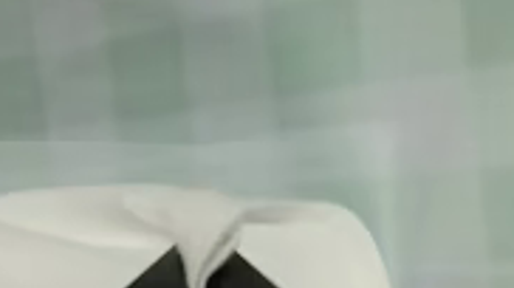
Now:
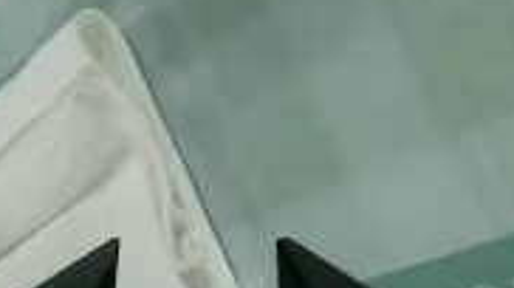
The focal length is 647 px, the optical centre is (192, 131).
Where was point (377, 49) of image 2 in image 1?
out of view
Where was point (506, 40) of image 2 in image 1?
out of view
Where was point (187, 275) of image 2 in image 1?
out of view
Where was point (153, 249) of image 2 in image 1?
out of view
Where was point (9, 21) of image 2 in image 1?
[170, 110]
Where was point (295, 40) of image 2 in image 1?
out of view
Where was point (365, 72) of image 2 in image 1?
out of view
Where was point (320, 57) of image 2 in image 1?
out of view
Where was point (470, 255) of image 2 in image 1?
out of view
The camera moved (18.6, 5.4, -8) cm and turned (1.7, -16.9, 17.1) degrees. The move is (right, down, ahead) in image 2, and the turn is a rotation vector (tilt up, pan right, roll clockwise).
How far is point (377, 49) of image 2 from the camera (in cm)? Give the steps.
Same point in image 1: out of view, so can't triangulate
Depth ≈ 25.3 cm
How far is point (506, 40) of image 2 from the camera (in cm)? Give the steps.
Same point in image 1: out of view, so can't triangulate
Depth ≈ 22.5 cm
